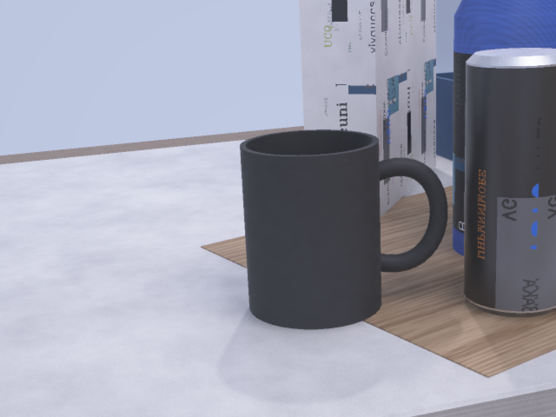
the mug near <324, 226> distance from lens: 0.43m
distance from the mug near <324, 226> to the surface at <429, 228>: 0.07m
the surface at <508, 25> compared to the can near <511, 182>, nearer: the can near <511, 182>
